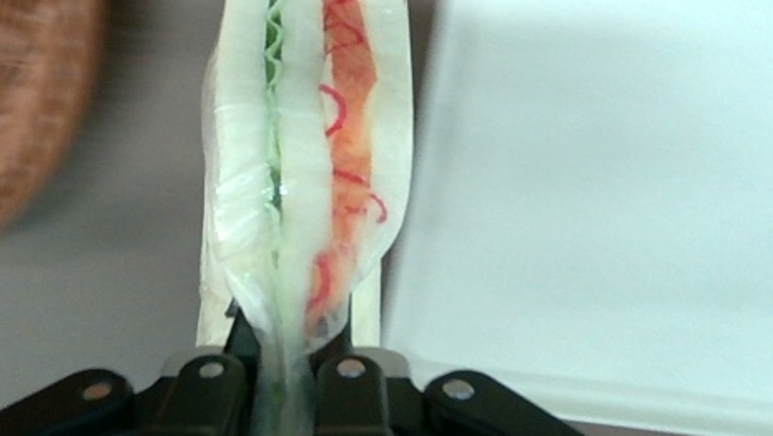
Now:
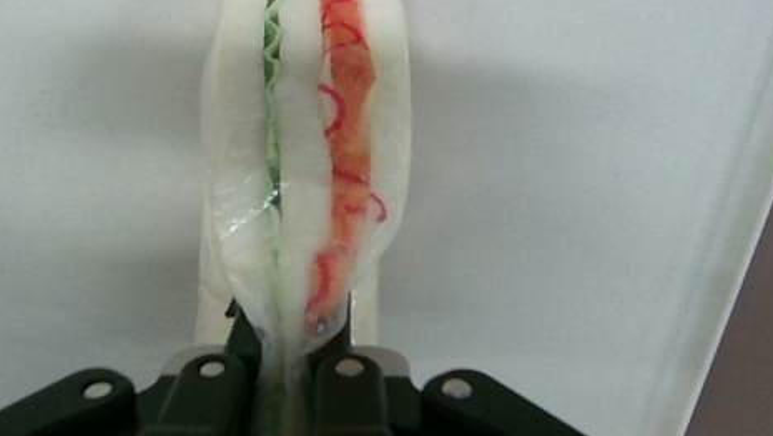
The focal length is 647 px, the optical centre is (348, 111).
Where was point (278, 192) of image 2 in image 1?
moved
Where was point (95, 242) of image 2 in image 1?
[655, 255]
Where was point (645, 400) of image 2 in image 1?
out of view
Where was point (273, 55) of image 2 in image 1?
moved
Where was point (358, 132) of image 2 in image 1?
moved
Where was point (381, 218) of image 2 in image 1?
moved
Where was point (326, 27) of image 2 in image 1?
moved
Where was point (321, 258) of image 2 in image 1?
moved
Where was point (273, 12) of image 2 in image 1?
moved
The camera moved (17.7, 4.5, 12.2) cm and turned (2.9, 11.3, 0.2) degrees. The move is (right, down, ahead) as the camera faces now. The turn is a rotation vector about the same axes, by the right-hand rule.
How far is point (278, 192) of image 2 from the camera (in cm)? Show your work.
Same point in image 1: it moved, so can't triangulate
Depth by eye ≈ 14.0 cm
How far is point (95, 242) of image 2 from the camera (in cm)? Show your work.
Same point in image 1: (655, 255)
Lens distortion: small
With the camera's turn undone = (655, 255) rotated by (-2.9, -11.3, -0.2) degrees = (513, 278)
Shift in x = 513 − 95 = 418 px
Pixels from centre = 513 − 348 = 165 px
Depth = (focal length × move right − pixels from centre × move ahead) / shift = (647 × 17.7 − 165 × 12.2) / 418 = (11451.9 − 2013) / 418 = 9438.9 / 418 = 22.6 cm
